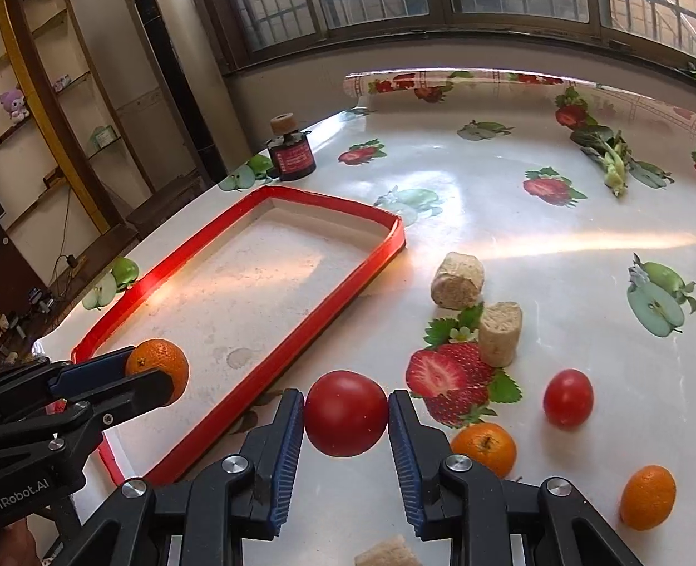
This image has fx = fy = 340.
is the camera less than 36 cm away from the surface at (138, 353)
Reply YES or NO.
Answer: YES.
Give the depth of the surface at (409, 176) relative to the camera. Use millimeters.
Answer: 395 mm.
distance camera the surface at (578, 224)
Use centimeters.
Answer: 27.4 cm.
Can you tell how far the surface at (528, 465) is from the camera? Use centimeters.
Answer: 14.9 cm.
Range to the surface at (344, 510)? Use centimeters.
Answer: 15.6 cm.
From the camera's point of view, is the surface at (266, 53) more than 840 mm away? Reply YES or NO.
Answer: YES.
